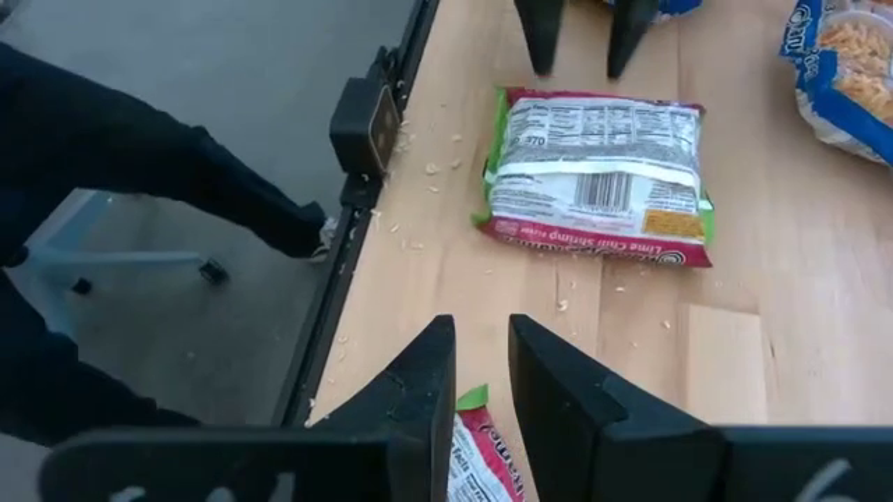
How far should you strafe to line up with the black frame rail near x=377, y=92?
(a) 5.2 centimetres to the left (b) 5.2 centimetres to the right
a
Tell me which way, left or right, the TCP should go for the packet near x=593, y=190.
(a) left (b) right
b
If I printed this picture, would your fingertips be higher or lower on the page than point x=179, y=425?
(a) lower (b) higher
b
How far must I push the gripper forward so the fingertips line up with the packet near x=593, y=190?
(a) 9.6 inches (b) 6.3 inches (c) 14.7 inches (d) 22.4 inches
b
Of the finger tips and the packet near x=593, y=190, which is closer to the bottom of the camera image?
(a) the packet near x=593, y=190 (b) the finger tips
b
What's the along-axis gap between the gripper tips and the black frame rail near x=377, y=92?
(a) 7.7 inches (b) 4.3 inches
a
